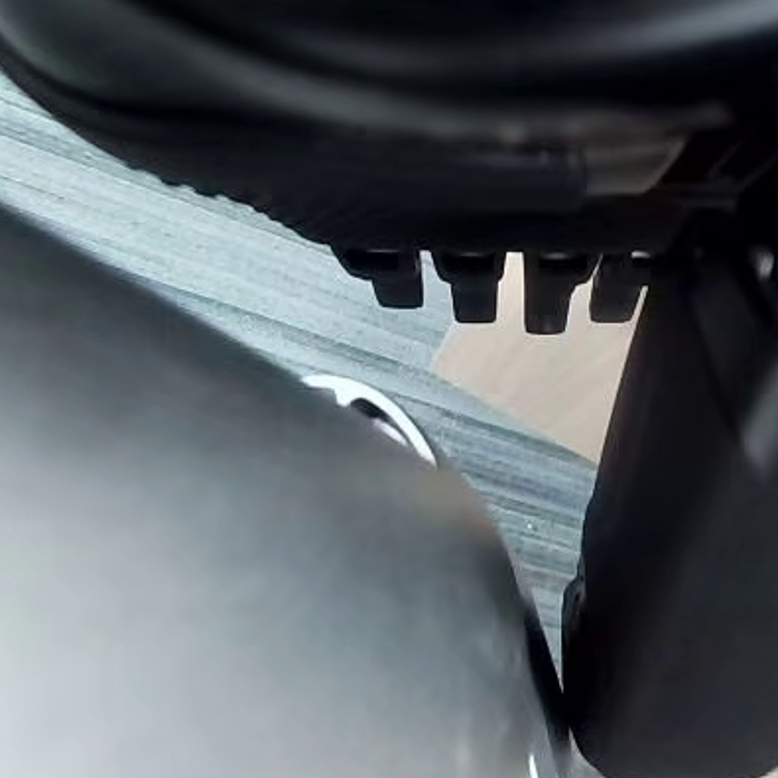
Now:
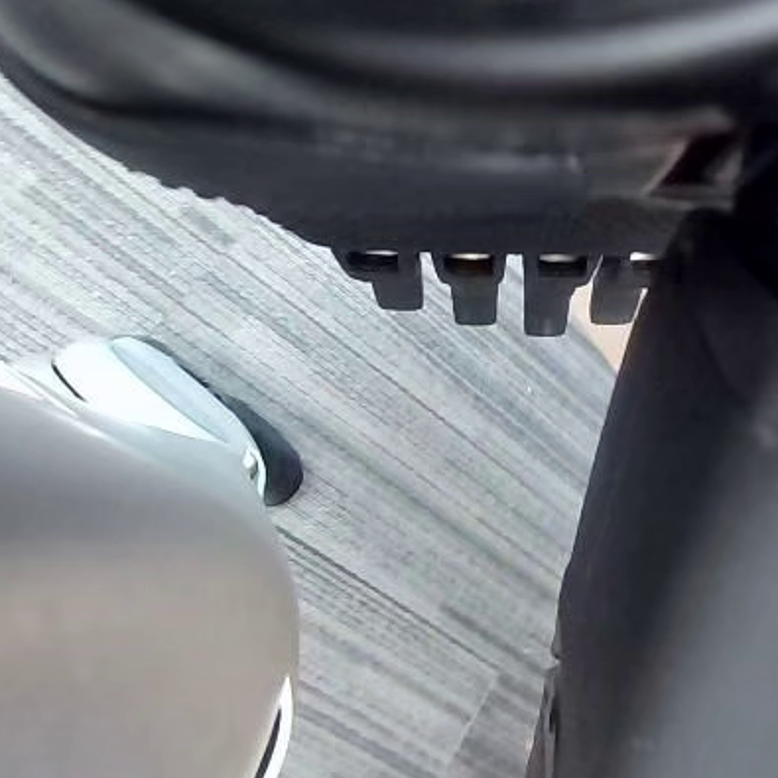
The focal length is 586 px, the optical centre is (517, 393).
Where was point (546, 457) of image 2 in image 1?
hidden
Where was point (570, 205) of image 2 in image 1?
on the gripper
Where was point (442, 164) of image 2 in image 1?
on the gripper
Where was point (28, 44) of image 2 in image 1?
on the gripper
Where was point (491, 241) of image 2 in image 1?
on the gripper
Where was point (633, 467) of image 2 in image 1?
on the gripper
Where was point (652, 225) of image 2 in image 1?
on the gripper
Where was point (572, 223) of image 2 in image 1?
on the gripper
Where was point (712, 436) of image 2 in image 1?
on the gripper
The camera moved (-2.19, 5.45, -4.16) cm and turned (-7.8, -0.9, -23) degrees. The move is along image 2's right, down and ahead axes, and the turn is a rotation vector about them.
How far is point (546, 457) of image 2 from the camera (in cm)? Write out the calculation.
In image 1: hidden, so can't triangulate
Depth by eye ≈ 68.8 cm
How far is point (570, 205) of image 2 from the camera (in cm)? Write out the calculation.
In image 1: it moves with the camera, so can't triangulate
Depth by eye ≈ 5.8 cm
